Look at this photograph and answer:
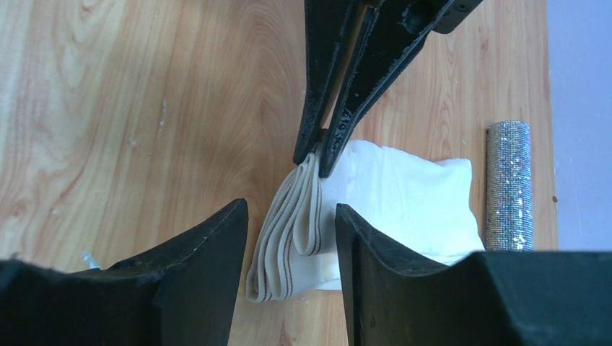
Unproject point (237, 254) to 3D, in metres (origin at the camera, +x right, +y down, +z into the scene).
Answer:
(-0.027, 0.034, 0.125)

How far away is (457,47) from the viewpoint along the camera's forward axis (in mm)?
337

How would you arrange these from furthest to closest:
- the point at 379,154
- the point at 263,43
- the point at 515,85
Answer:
the point at 515,85
the point at 379,154
the point at 263,43

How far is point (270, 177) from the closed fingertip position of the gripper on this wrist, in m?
0.038

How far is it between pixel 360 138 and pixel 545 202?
0.401 metres

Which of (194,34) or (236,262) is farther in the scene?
(194,34)

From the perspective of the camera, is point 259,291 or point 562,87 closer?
point 259,291

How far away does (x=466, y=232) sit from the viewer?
0.274 meters

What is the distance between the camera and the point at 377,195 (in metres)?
0.218

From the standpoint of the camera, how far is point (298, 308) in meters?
0.185

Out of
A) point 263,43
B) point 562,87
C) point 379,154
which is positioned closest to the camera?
point 263,43

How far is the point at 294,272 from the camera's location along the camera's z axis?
0.148 metres

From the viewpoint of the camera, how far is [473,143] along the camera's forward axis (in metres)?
0.339

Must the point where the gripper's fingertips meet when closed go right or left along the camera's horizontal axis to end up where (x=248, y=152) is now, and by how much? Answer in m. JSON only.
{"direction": "left", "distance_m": 0.025}

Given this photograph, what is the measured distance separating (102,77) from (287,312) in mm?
154

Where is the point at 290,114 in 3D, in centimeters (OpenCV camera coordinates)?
(-0.8, -3.6, 19.4)

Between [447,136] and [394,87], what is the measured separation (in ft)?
0.288

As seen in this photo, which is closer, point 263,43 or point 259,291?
point 259,291

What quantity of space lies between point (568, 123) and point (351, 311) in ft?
1.921

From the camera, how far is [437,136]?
0.970ft

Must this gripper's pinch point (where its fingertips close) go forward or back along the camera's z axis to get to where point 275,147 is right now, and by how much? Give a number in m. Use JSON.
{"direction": "forward", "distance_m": 0.037}

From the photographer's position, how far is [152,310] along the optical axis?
58 mm

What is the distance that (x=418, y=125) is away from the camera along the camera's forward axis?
27.8cm

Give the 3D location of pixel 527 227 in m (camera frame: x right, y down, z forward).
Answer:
(0.226, 0.057, 0.309)

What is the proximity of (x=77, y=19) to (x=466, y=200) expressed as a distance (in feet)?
0.987

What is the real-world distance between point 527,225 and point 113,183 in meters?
0.360

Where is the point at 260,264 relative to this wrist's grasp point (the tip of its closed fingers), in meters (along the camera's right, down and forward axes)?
(-0.015, 0.028, 0.003)
